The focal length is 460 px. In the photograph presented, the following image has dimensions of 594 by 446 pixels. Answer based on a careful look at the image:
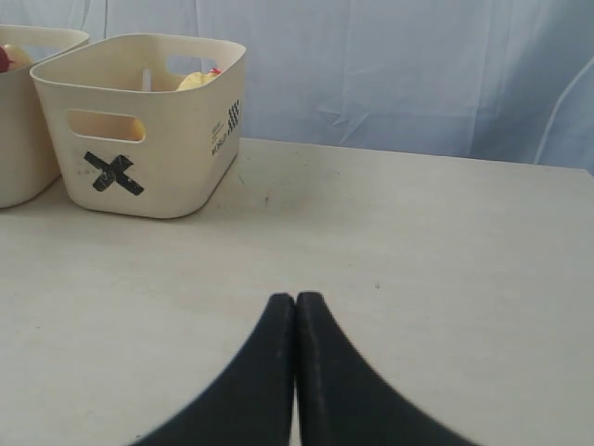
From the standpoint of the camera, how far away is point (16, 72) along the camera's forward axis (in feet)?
1.440

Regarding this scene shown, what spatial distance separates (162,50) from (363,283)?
16.72 inches

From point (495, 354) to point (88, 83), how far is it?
504mm

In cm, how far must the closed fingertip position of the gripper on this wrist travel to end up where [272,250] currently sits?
34.0

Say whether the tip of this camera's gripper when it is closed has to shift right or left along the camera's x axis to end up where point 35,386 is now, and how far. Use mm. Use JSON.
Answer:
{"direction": "left", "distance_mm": 174}

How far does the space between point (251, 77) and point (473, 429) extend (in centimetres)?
62.7

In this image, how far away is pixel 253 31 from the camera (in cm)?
73.6

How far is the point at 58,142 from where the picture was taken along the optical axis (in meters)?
0.454

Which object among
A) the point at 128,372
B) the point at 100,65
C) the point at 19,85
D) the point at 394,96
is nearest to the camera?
the point at 128,372

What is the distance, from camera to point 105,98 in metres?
0.411

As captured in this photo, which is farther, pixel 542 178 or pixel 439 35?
pixel 439 35

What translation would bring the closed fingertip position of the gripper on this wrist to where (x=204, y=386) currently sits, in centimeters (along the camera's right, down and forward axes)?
(-6.3, 9.5, 19.9)

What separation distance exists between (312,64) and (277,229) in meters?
0.363

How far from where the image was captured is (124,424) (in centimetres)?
29.1

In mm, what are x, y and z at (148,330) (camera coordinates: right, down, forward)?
(-115, 99, 360)

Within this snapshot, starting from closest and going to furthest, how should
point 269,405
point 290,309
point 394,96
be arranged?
1. point 269,405
2. point 290,309
3. point 394,96

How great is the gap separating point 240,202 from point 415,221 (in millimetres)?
203

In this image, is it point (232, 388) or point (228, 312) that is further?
point (228, 312)

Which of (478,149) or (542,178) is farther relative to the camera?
(478,149)

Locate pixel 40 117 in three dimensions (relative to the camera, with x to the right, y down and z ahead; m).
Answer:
(-0.266, -0.090, 0.481)

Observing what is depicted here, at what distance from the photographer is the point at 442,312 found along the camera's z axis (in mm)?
396

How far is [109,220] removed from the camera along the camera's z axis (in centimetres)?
48.6

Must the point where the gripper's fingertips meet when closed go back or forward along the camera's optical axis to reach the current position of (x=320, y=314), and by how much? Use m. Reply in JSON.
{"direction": "back", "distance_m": 0.018}

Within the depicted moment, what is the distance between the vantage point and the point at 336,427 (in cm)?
6.2

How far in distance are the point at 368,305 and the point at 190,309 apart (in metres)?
0.151

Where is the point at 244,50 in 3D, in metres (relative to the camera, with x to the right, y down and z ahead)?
(-0.062, -0.187, 0.560)

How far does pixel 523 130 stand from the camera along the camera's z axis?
760 mm
